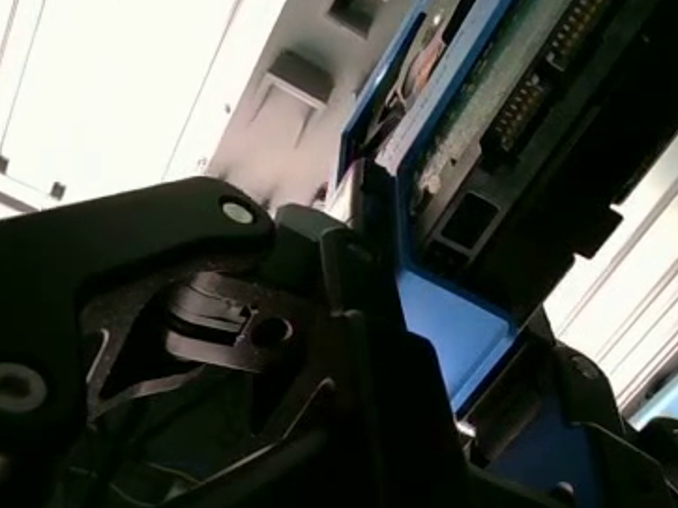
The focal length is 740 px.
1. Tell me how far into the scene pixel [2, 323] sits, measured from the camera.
7.5 centimetres.
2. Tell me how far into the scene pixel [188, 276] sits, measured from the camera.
10.4 centimetres.
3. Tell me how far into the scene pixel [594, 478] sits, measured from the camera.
9.6 centimetres.
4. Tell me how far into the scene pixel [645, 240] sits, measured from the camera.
49.6 centimetres.
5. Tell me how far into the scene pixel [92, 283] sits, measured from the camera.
8.7 centimetres.
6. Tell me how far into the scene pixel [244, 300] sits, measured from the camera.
10.8 centimetres.
